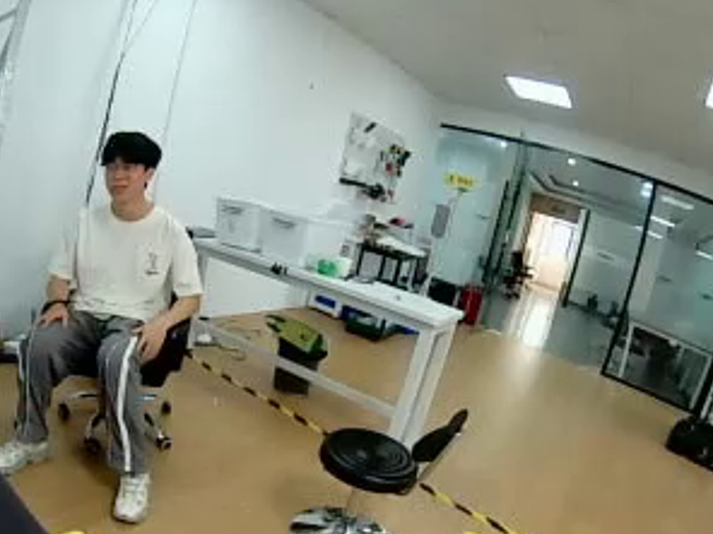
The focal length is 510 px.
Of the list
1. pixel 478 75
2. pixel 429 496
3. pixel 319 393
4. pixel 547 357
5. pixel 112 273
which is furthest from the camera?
pixel 547 357

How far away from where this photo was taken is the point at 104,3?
236.4cm

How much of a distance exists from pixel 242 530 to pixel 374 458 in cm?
52.9

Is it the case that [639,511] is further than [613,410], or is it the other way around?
[613,410]

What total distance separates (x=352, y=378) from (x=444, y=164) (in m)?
3.977

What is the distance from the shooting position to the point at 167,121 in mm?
2980

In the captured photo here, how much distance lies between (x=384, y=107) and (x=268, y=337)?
112.72 inches

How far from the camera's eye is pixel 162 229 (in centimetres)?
172.3

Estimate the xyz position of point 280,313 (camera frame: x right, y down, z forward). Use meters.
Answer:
(-0.666, 0.411, 4.426)

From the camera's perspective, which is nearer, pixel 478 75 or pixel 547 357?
pixel 478 75

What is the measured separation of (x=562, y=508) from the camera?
218.1 centimetres

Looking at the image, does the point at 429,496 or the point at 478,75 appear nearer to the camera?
the point at 429,496

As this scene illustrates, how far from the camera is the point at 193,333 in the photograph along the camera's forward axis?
3.283 m

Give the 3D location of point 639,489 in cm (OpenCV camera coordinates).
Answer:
(184.1, 125.3, 260.3)

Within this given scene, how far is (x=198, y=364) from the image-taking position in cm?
285.8

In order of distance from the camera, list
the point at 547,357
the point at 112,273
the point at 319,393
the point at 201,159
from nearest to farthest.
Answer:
1. the point at 112,273
2. the point at 319,393
3. the point at 201,159
4. the point at 547,357

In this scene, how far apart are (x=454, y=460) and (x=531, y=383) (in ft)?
6.875

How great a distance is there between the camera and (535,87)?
4775 mm

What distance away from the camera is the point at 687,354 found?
5.223 metres

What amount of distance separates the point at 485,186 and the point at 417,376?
15.105ft

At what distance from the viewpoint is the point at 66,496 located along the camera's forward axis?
1389 millimetres

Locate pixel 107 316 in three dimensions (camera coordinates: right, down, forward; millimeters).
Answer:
(-894, 159, 1669)

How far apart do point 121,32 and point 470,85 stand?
3.989 m
